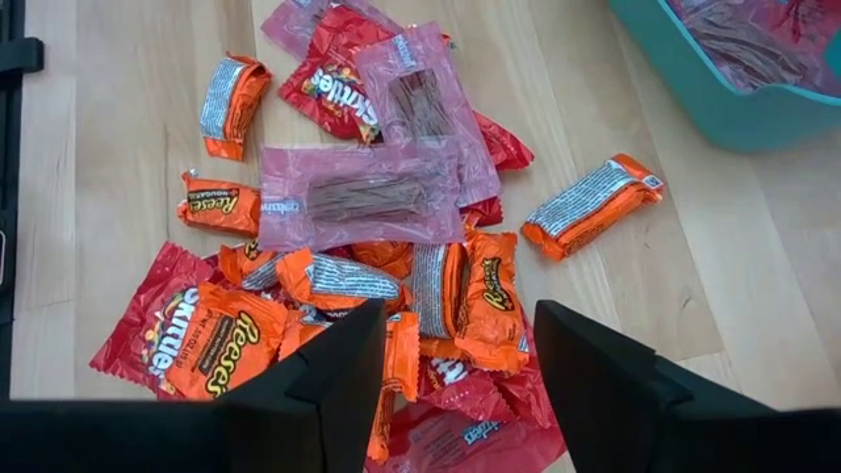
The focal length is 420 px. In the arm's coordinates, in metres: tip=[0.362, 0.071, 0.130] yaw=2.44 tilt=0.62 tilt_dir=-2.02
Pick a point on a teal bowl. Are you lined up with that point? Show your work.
Teal bowl: pixel (736, 112)
Spot straight below the gripper: (481, 326)
Error right in the picture ≈ 0.126 m
Error up in the picture ≈ 0.102 m
Picture right, in the arm's axes = (cos(yaw), sin(yaw)) = (cos(2.44), sin(2.44)) = (-0.764, 0.645)
Picture up, in the arm's axes = (-sin(yaw), cos(yaw)) = (-0.645, -0.764)
Move = error right * picture right + error up * picture up = 0.126 * (-0.764, 0.645) + 0.102 * (-0.645, -0.764) = (-0.162, 0.003) m
Target = tip + move = (0.362, 0.071) + (-0.162, 0.003) = (0.200, 0.074) m
Length of the move = sqrt((-0.162)^2 + 0.003^2) = 0.162 m
Lined up (within 0.02 m)? 0.162 >= 0.02, so no
